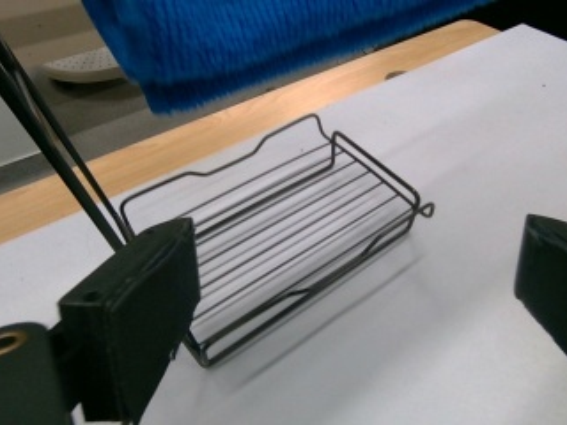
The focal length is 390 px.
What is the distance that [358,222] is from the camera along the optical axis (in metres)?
0.340

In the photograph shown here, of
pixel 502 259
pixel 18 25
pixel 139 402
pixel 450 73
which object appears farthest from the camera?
pixel 18 25

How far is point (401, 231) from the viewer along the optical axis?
1.078ft

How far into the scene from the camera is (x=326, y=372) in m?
0.256

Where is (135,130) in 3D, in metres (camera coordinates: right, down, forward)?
(-0.547, -0.307, 1.484)

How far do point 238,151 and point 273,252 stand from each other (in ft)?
0.457

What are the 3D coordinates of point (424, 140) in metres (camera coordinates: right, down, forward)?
(0.154, -0.078, 0.409)

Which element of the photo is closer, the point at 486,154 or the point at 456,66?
the point at 486,154

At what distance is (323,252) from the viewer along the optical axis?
32.0 cm

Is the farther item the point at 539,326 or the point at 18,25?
the point at 18,25

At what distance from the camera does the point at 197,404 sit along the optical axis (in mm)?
250

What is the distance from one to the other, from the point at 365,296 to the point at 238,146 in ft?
0.718

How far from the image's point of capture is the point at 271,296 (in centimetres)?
29.6

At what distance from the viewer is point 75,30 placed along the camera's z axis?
1.184 metres

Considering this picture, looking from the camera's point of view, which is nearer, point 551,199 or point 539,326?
point 539,326

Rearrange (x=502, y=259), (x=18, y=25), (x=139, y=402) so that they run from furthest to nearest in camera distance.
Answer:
1. (x=18, y=25)
2. (x=502, y=259)
3. (x=139, y=402)

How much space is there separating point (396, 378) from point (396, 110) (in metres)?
0.312

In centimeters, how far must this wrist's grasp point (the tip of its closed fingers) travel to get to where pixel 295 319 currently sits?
18.5

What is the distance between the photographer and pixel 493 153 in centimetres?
38.8

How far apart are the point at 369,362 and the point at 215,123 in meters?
0.338

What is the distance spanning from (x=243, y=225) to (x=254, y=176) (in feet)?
0.210

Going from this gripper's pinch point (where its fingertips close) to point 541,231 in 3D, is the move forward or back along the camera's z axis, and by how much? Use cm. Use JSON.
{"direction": "back", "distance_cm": 3.5}

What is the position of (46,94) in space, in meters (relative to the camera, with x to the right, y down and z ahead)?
(-0.972, -0.487, 1.672)

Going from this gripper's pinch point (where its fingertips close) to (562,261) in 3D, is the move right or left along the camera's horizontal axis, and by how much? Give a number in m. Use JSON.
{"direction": "right", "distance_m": 0.036}

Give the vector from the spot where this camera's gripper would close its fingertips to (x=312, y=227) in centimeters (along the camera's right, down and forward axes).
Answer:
(0.7, 0.6, 22.7)

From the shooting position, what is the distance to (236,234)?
340mm

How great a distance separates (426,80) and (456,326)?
34.6 centimetres
